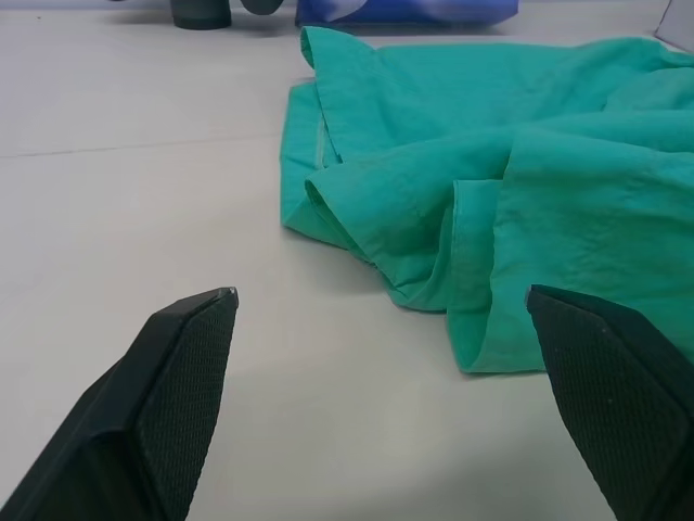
the spot at (337,468) range from camera: 11.7 centimeters
camera range to the spot at (326,160): 23.5 centimeters
the spot at (644,231) depth from viewpoint: 12.8 centimeters
straight-line distance the spot at (326,160) to the spot at (680,232): 16.2 centimeters
